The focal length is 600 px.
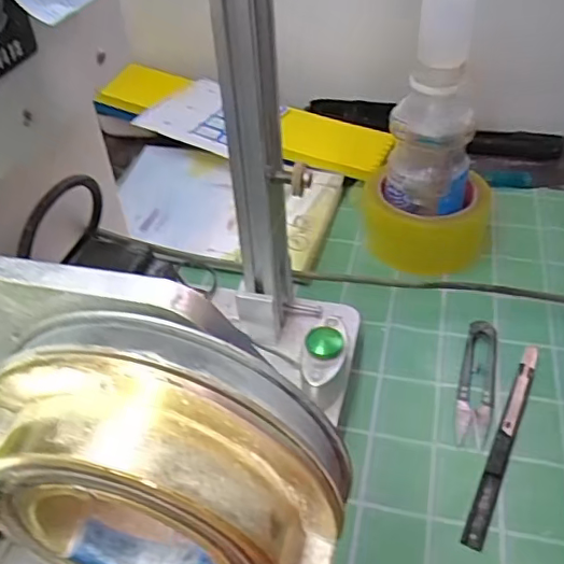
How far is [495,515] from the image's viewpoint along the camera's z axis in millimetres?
332

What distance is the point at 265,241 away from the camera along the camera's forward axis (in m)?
0.365

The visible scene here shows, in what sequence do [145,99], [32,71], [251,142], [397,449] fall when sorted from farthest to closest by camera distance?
[145,99]
[397,449]
[251,142]
[32,71]

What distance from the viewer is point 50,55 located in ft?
0.906

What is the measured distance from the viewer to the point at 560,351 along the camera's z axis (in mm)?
416

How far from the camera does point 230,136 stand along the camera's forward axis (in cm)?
31.8

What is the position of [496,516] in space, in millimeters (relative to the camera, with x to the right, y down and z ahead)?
(118, 129, 332)

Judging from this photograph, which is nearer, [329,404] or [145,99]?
[329,404]

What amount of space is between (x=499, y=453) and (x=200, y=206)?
32.5 centimetres

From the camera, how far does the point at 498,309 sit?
43.9cm

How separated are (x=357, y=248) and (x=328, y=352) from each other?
0.175 m

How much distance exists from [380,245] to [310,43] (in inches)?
12.88

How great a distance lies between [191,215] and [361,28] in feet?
0.980

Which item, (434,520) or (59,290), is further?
(434,520)

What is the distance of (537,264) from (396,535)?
0.263 meters

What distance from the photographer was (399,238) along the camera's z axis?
1.526ft

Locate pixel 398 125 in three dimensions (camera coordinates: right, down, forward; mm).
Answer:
(86, -115, 442)

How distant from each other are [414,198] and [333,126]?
191 mm

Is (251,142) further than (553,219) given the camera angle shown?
No

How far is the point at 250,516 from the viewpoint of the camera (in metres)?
0.157

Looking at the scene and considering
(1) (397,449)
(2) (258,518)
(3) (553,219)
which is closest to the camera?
(2) (258,518)

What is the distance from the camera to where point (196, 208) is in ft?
1.772

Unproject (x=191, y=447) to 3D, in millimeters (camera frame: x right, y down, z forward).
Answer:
(-24, 43, 157)
